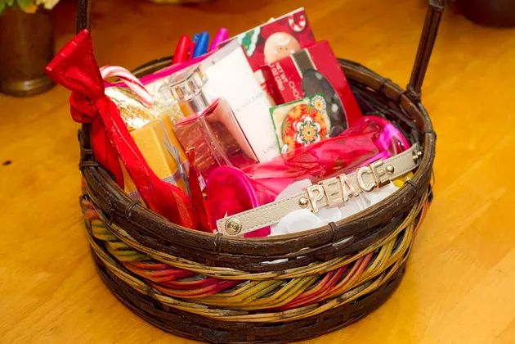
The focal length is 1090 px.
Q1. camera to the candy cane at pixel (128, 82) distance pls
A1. I'd estimate 998 mm.

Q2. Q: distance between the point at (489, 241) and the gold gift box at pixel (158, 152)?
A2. About 333 mm.

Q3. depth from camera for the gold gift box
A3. It's about 950 mm away.

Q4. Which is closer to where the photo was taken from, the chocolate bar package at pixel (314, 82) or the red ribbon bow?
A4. The closer one is the red ribbon bow.

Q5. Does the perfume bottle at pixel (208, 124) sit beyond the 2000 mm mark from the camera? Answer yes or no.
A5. no

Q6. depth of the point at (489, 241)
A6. It's 1047 mm away.

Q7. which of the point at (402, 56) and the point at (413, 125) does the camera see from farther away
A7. That's the point at (402, 56).

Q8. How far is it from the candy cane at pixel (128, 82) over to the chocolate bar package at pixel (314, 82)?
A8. Approximately 180 mm.

